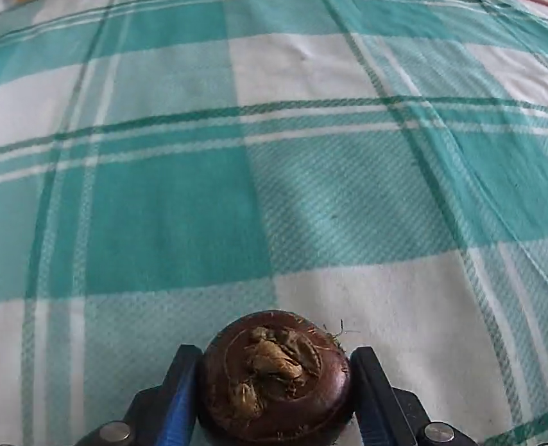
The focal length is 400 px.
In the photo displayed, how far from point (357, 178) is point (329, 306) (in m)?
0.06

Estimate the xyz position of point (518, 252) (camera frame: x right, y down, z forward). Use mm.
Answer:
(110, 12, 154)

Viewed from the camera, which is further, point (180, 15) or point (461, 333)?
point (180, 15)

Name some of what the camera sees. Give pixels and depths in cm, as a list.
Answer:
- dark brown mangosteen (274, 398): 9.0 cm
- green checked tablecloth (279, 189): 17.0 cm

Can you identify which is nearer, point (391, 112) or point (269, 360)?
point (269, 360)

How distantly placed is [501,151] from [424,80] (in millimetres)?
66

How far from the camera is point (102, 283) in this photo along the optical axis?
0.14 m

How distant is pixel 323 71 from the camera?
223 millimetres

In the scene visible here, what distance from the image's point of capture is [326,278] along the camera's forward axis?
0.15 meters

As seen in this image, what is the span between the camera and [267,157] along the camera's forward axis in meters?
0.18

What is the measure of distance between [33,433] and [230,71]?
0.682 ft

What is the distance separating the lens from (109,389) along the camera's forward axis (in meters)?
0.12

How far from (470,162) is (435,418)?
0.13 meters

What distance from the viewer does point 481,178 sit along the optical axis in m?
0.18

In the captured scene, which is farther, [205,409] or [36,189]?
[36,189]

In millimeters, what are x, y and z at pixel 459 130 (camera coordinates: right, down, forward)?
(102, -52, 198)

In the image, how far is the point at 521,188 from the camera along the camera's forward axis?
17.8 cm

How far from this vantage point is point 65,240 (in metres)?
0.15
